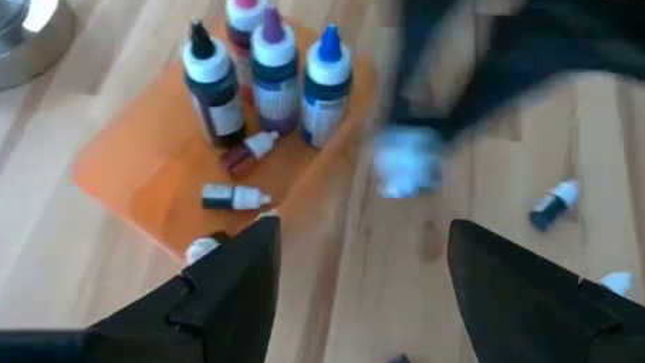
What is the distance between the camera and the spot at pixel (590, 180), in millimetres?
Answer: 384
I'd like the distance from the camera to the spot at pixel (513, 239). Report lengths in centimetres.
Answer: 36
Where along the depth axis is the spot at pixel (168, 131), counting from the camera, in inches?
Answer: 14
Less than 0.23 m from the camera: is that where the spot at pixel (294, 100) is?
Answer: no
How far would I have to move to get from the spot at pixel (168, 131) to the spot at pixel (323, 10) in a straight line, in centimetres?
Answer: 20
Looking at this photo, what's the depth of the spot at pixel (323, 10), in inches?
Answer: 18
